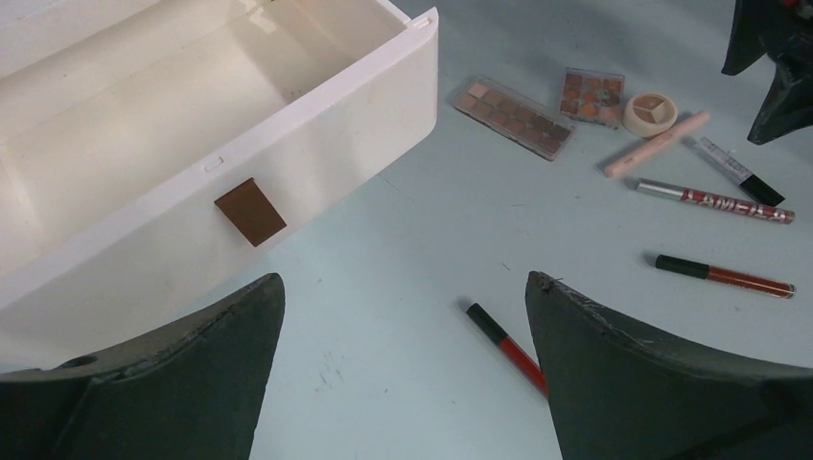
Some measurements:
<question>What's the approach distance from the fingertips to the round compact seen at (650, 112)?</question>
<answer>~28.5 centimeters</answer>
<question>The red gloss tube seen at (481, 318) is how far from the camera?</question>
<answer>~35.2 centimeters</answer>
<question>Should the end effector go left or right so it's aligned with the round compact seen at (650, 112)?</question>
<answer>right</answer>
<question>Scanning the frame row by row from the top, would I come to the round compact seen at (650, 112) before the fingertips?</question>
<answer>yes</answer>
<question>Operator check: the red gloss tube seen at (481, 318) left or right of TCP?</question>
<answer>right</answer>
